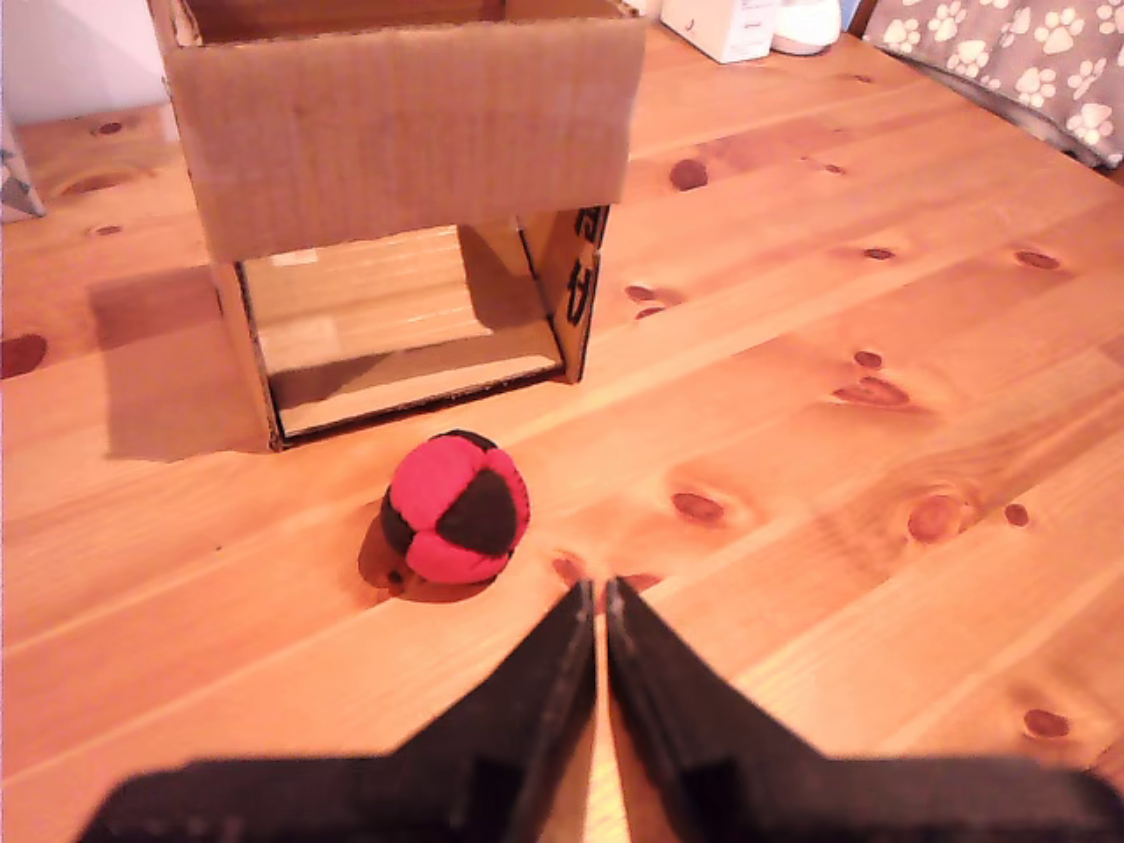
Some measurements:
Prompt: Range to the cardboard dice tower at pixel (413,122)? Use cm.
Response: It's about 25.8 cm away.

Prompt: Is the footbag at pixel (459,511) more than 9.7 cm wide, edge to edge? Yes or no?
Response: no

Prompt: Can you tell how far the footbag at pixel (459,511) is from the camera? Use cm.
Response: Approximately 28.8 cm.

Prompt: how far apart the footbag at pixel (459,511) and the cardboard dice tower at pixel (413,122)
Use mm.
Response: Approximately 134 mm.

